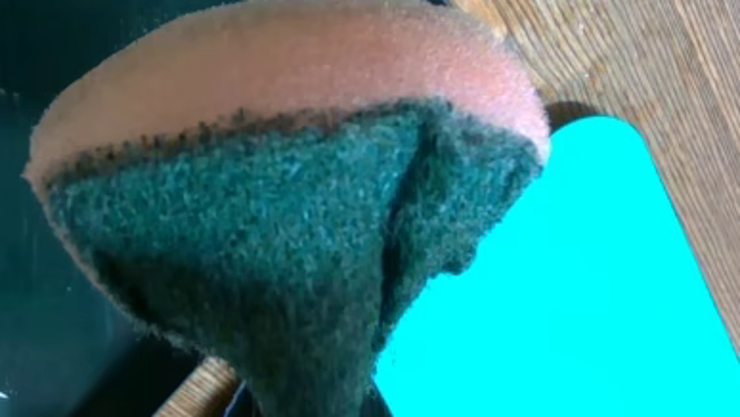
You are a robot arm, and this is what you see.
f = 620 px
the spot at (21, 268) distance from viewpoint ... 9 inches.
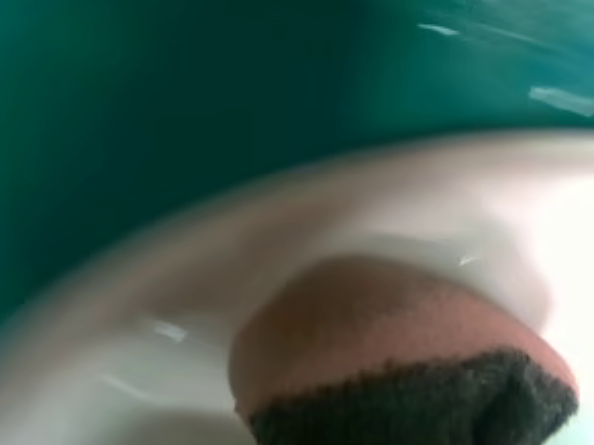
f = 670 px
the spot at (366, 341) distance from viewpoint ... 4 inches.
